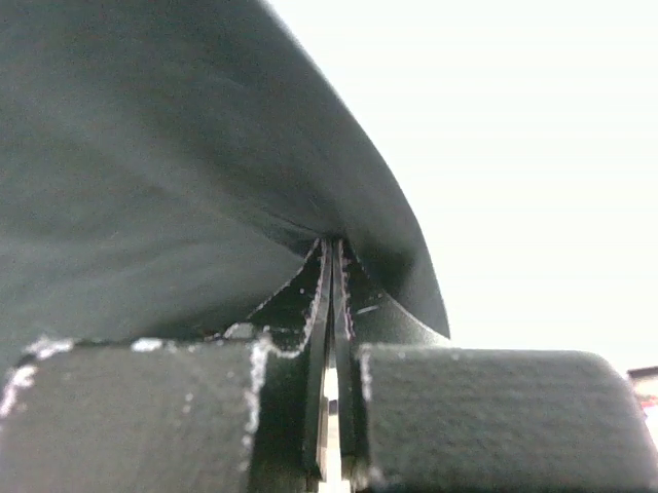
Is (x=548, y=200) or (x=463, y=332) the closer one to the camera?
(x=548, y=200)

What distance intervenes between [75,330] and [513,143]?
0.20 metres

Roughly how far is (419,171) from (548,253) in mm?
75

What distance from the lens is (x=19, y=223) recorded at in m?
0.15

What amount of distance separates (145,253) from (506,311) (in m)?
0.17

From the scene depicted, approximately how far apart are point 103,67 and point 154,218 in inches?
2.22

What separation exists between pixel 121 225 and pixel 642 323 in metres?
0.26

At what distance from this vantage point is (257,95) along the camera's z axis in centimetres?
13.3

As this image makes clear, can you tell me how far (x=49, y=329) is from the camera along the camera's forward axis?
17.6cm

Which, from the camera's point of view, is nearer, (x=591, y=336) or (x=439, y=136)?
(x=439, y=136)

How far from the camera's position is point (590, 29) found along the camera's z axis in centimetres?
10.6

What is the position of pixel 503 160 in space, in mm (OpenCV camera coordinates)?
(59, -30, 135)

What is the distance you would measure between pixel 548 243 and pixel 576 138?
50mm

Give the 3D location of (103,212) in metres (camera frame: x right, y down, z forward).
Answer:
(-0.091, -0.014, 0.155)

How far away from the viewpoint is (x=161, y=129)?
0.14 m

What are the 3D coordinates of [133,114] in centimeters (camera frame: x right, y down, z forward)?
(-6.9, -4.6, 13.6)

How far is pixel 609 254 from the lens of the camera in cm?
16.9

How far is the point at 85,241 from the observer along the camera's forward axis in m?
0.16

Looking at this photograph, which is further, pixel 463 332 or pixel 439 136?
pixel 463 332

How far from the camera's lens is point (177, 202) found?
154mm

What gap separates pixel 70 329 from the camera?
6.96 inches
